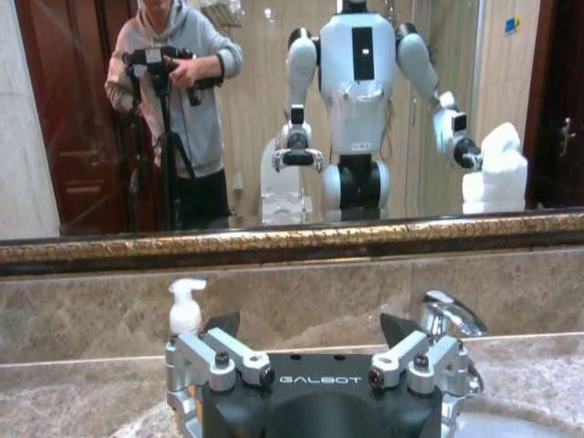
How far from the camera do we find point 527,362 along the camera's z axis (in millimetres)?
433

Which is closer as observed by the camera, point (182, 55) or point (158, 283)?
point (158, 283)

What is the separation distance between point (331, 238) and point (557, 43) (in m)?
1.437

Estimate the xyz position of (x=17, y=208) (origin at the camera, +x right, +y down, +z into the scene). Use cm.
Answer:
(-81.7, -3.3, 88.4)

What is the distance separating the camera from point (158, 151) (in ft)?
4.527

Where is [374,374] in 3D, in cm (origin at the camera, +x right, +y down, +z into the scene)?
(3.2, 4.5, 11.9)

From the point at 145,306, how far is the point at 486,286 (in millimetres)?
529

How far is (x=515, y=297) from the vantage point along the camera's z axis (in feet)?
1.526

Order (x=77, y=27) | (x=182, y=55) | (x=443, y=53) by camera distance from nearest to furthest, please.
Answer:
1. (x=182, y=55)
2. (x=77, y=27)
3. (x=443, y=53)

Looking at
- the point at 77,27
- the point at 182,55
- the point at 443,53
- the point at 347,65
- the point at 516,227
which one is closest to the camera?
the point at 516,227

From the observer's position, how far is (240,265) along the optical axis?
0.452m

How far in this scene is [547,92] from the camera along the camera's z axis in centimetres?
129.0

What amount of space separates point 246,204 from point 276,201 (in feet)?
1.412

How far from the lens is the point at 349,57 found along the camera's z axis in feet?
3.003

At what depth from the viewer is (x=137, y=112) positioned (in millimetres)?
1341

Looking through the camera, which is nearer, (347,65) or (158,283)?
(158,283)

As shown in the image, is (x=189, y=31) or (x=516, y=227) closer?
(x=516, y=227)

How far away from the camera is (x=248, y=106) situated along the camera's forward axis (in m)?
2.472

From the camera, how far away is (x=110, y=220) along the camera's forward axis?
65.42 inches

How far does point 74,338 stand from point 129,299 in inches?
4.20

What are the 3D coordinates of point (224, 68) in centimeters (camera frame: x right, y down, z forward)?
(-29.6, -49.0, 126.6)

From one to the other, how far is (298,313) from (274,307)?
0.129 feet

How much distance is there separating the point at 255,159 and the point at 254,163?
3.1 centimetres
